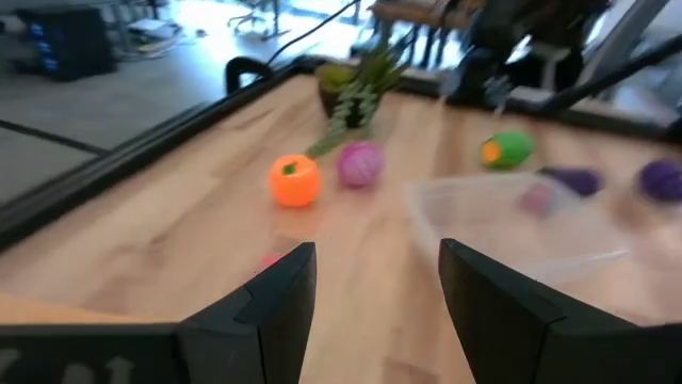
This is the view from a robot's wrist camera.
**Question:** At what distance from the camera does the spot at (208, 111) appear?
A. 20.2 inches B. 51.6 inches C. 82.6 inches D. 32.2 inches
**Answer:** A

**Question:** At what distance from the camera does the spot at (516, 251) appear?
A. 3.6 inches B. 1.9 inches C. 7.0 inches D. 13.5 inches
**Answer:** D

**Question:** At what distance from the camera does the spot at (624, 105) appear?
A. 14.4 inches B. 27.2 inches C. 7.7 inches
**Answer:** B

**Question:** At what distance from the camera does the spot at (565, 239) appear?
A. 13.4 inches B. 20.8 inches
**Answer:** A

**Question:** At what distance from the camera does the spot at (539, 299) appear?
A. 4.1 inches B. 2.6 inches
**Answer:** B

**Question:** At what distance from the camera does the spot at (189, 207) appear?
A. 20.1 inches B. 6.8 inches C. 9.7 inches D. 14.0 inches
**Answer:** D

